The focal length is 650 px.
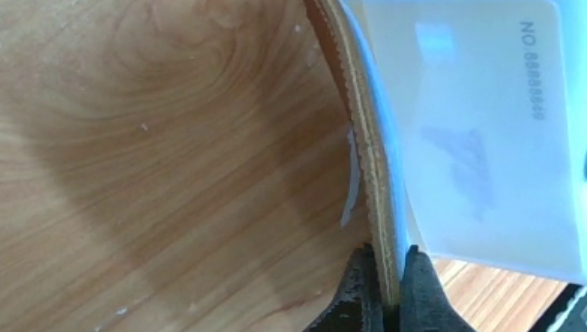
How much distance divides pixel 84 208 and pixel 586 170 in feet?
0.366

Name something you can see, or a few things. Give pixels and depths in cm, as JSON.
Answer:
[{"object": "white card", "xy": [488, 123], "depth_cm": 13.9}]

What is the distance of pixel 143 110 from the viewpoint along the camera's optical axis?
0.154 m

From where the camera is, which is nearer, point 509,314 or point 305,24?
point 305,24

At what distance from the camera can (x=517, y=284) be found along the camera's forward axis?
0.242 meters

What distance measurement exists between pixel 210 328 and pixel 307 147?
5.3 cm

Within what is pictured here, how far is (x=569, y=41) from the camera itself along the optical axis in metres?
0.122

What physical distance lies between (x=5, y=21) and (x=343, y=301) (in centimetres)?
8.6

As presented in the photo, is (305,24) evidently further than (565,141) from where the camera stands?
Yes

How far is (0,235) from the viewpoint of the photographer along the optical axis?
0.463 feet

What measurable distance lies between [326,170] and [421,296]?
7.9 cm

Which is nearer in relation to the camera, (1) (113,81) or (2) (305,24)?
(1) (113,81)

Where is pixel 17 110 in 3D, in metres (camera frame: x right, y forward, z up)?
(-0.054, 0.140, 0.011)

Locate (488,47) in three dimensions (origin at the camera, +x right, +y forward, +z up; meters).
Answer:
(0.040, 0.129, 0.024)

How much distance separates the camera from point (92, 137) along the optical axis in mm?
148

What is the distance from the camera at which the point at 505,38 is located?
12.7cm

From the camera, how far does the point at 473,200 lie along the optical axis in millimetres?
151

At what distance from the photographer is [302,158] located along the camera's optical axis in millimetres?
179
